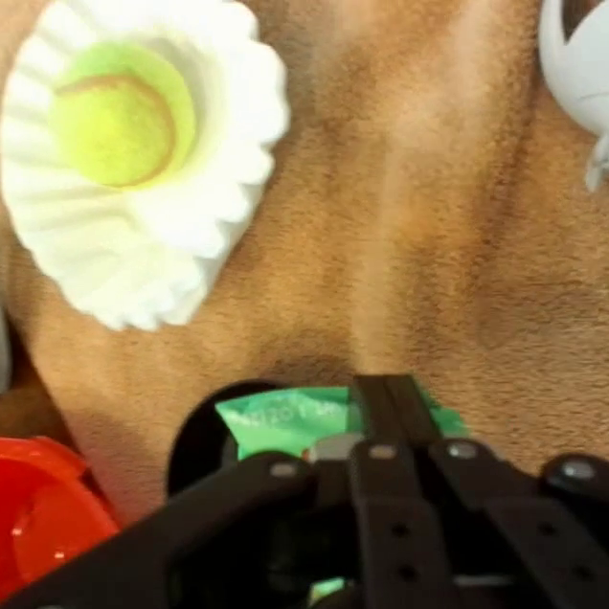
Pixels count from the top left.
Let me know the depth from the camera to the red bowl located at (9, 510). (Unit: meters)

It's roughly 0.400 meters from the lens.

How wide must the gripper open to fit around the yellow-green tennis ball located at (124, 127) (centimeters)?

Around 6.3 centimeters across.

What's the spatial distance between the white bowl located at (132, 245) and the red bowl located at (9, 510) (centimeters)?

About 17.2 centimeters.

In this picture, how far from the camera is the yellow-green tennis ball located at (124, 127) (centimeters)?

Close to 29.8 centimeters.

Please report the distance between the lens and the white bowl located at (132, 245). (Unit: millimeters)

347 millimeters, roughly.

